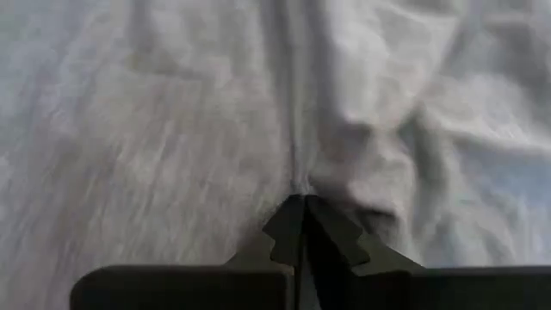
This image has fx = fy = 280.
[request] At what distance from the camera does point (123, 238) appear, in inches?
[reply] 3.8 in or so.
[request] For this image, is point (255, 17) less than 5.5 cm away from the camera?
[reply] No.
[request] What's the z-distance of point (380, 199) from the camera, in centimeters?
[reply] Close to 10.4 cm.
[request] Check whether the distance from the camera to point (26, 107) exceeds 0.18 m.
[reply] No.
